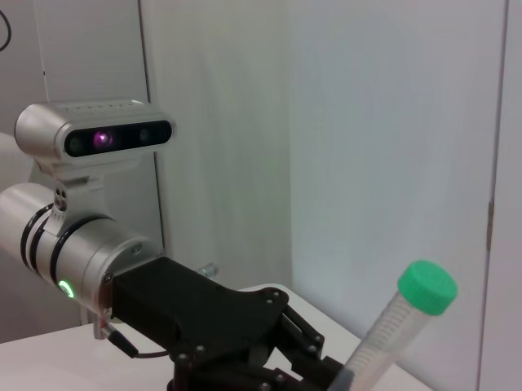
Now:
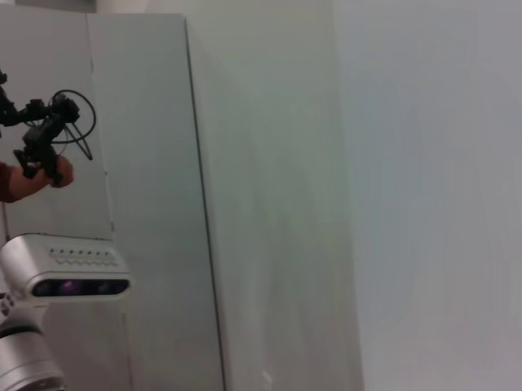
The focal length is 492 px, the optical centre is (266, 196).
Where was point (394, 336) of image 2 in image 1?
[322, 230]
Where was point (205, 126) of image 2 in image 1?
[150, 29]
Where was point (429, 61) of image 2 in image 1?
out of view
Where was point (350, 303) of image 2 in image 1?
[288, 208]
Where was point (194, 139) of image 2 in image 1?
[139, 43]
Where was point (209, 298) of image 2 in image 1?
[154, 207]
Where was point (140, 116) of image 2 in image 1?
[80, 14]
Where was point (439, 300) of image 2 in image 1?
[363, 195]
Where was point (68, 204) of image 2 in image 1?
[4, 105]
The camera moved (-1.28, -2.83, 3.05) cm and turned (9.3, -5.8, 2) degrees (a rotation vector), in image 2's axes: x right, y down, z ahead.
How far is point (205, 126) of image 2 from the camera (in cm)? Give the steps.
Same point in image 1: (150, 29)
Lens distortion: small
With the camera's turn undone = (150, 29) rotated by (-9.3, 5.8, -2) degrees = (201, 119)
Disparity in y = 119 - 126 = -7 px, too small to triangulate
Depth by eye ≈ 198.8 cm
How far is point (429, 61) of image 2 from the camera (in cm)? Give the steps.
Same point in image 1: out of view, so can't triangulate
Depth by eye ≈ 55.7 cm
